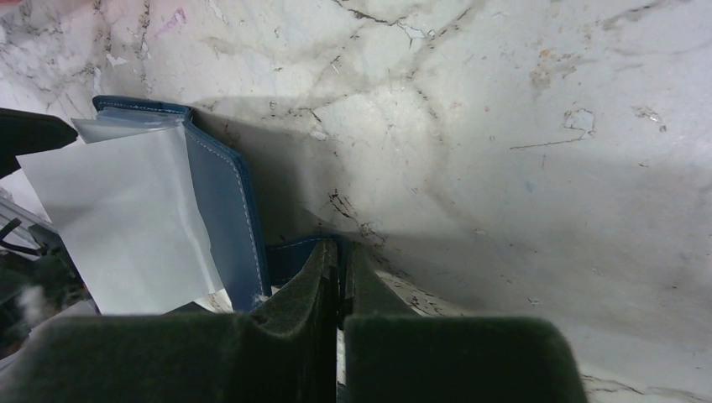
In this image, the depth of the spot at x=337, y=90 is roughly 121 millimeters.
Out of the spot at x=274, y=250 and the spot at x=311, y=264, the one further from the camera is the spot at x=274, y=250.
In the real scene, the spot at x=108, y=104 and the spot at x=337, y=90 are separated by 154 millimeters, point to point.
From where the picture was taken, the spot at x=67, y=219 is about 146 millimeters away.
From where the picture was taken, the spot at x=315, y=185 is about 148 millimeters away.
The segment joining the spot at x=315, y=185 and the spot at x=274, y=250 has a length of 35 millimeters.
